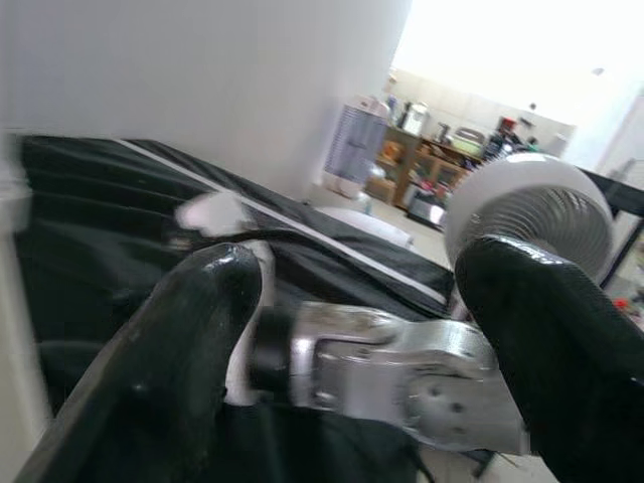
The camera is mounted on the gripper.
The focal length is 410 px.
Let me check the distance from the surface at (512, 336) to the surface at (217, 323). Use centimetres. Around 5.6 centimetres.
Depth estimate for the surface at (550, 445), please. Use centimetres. Looks like 6.8 centimetres.
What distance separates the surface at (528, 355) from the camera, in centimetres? About 7.4 centimetres from the camera.
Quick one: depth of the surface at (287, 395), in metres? About 0.244 metres.
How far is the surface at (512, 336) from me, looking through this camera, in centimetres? I'd say 7.9 centimetres.
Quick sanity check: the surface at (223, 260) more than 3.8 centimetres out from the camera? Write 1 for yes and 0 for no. 1
